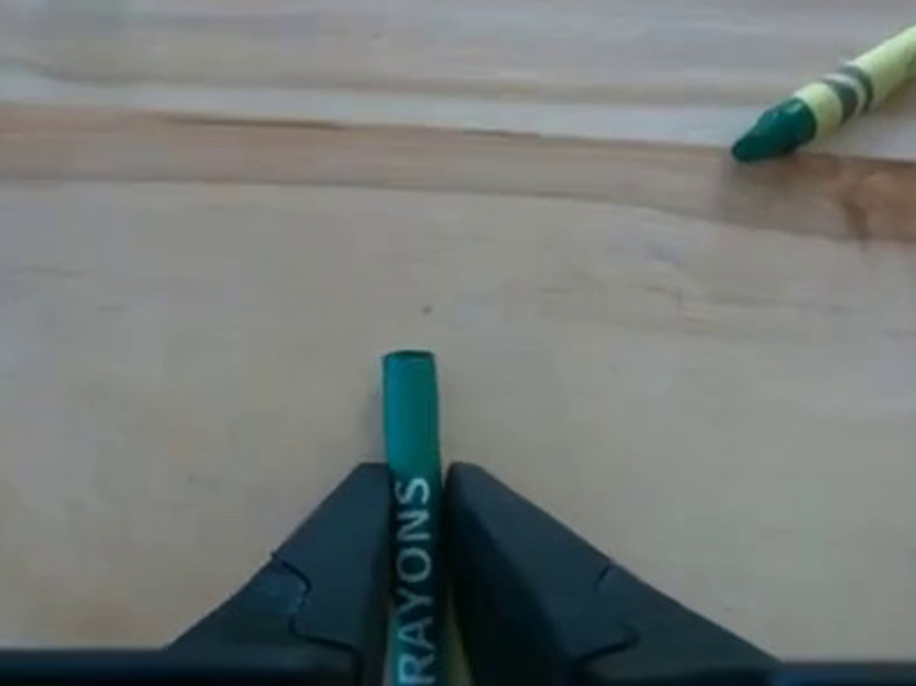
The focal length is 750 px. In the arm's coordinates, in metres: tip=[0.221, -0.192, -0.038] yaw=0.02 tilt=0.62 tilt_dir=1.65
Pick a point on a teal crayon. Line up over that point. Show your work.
Teal crayon: pixel (410, 417)
Where the gripper would land: (426, 504)
Error right in the picture ~ -0.003 m
Error up in the picture ~ 0.007 m
Picture right, in the arm's axes = (cos(yaw), sin(yaw)) = (cos(0.02), sin(0.02)) = (1.000, 0.020)
Picture up, in the arm's axes = (-sin(yaw), cos(yaw)) = (-0.020, 1.000)
Move = error right * picture right + error up * picture up = -0.003 * (1.000, 0.020) + 0.007 * (-0.020, 1.000) = (-0.003, 0.007) m
New position = tip + move = (0.221, -0.192) + (-0.003, 0.007) = (0.218, -0.185) m
Distance to move = sqrt((-0.003)**2 + 0.007**2) = 0.008 m
Lined up before the move (within 0.02 m)? 0.008 < 0.02, so yes
